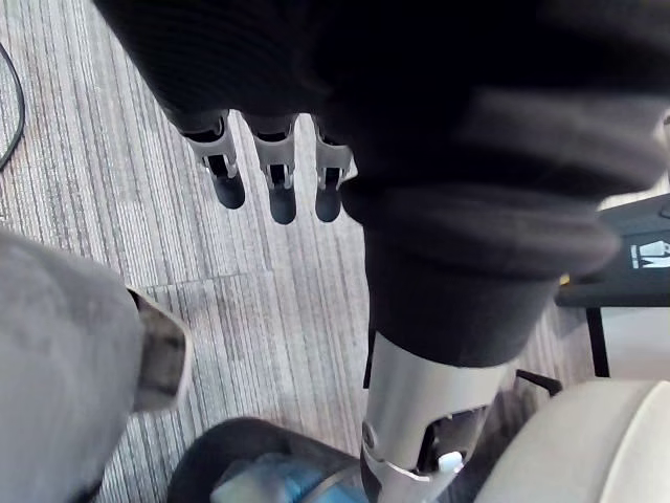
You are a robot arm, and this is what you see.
Work out how much farther the spot at pixel <333, 432> lies from the camera than the spot at pixel <410, 443> does.
(1) 289.3 cm
(2) 76.6 cm
(3) 39.4 cm
(4) 148.9 cm
=> 3
Along the viewing direction, how far away is the spot at pixel <521, 456>?
(1) 9.6 cm
(2) 55.5 cm
(3) 17.2 cm
(4) 30.9 cm
=> 2
How far is it from the spot at pixel <583, 463> over to the spot at pixel <410, 443>?
(1) 122.9 cm
(2) 26.6 cm
(3) 57.2 cm
=> 3
Please tell me the depth of the spot at pixel <195, 66> as seen from the camera.
(1) 6.4 cm
(2) 2.5 cm
(3) 4.0 cm
=> 1
How long would a straight line from the spot at pixel <195, 66> to the spot at pixel <417, 472> be?
(1) 10.9 cm
(2) 22.4 cm
=> 1
